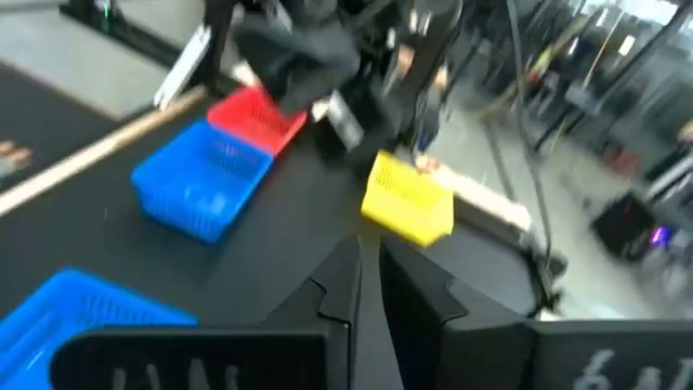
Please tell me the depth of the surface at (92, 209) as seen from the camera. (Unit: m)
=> 0.378 m
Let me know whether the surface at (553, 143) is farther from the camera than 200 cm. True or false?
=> True
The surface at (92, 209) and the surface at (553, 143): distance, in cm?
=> 459.1 cm
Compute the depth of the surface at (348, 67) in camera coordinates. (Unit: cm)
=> 19.1 cm
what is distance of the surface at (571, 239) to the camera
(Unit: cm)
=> 282.5 cm
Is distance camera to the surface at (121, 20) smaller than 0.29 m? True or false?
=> False
